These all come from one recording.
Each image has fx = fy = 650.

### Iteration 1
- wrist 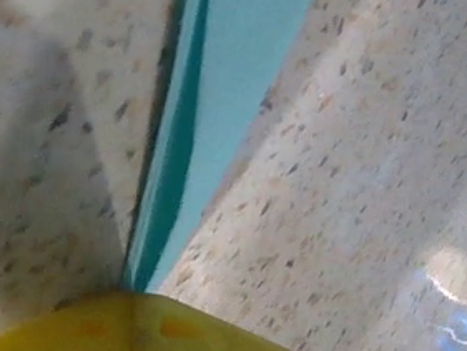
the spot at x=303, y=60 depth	10.3 cm
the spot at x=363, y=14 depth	11.1 cm

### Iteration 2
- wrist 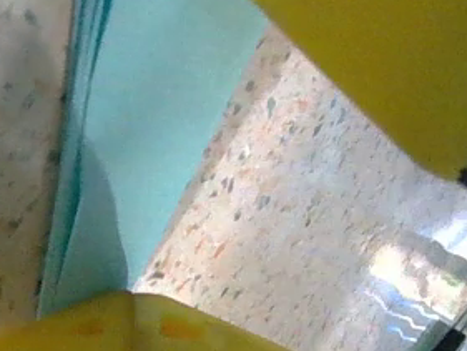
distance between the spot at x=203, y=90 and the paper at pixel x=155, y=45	1.4 cm
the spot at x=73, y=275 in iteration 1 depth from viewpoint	8.4 cm
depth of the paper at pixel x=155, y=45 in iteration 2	7.6 cm
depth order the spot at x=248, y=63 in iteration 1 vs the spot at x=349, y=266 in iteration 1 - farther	the spot at x=349, y=266 in iteration 1
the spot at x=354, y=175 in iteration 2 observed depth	16.2 cm
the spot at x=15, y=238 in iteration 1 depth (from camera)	7.2 cm
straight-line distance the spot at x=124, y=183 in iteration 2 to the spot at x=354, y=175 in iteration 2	8.8 cm
